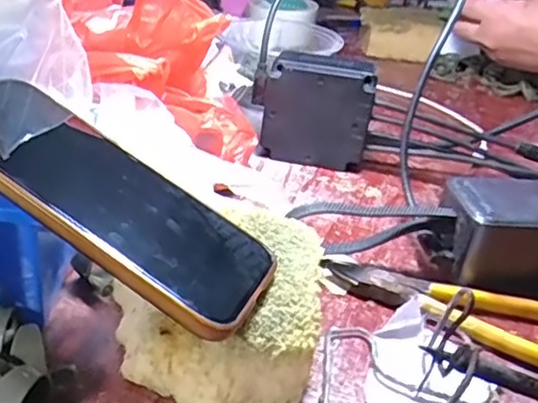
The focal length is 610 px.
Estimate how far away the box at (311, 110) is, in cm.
47.4
